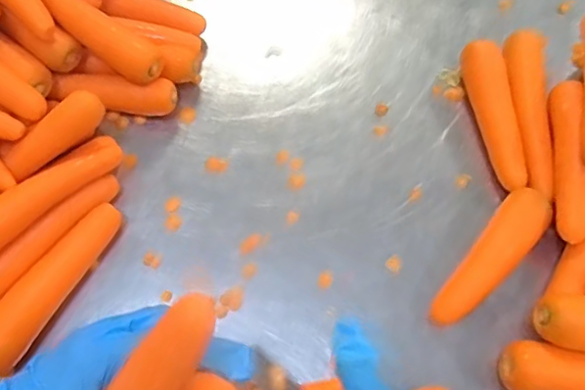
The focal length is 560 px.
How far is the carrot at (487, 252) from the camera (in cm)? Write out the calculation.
Opposite edges: (540, 192), (444, 325)
Physical size ≈ 15.4 cm
Size in the image = sqrt((540 - 444)^2 + (325 - 192)^2) = 164 px
Depth = focal length * physical size / size in the image = 560 * 15.4 / 164 = 52.6 cm
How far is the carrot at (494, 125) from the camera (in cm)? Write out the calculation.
Opposite edges: (477, 39), (509, 192)
Physical size ≈ 16.6 cm
Size in the image = sqrt((509 - 477)^2 + (192 - 39)^2) = 156 px
Depth = focal length * physical size / size in the image = 560 * 16.6 / 156 = 59.6 cm
